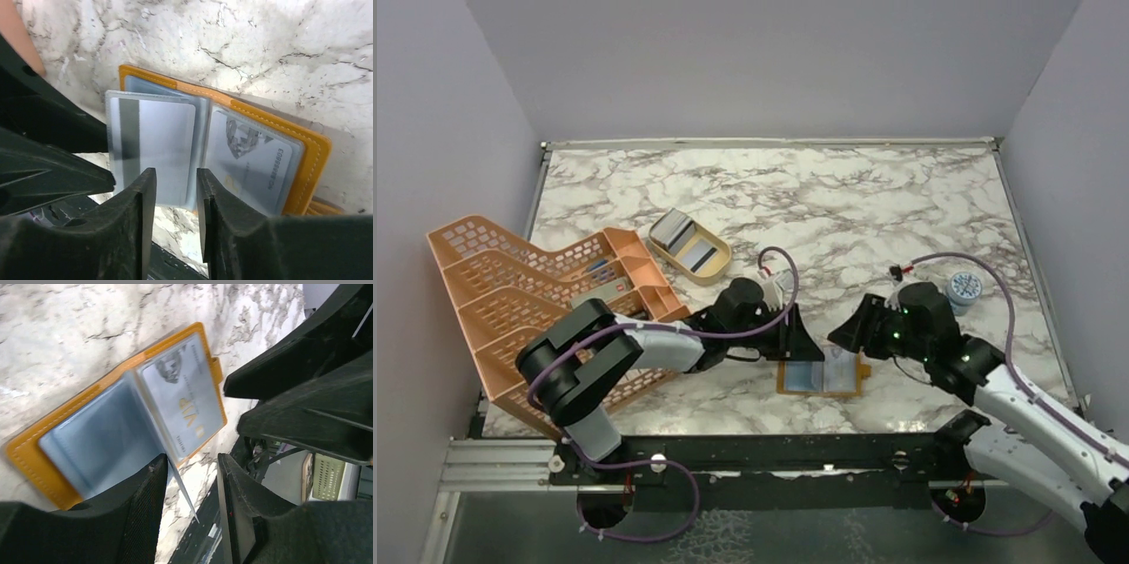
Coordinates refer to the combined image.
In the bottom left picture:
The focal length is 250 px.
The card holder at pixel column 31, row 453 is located 8 cm from the end effector's fingertips.
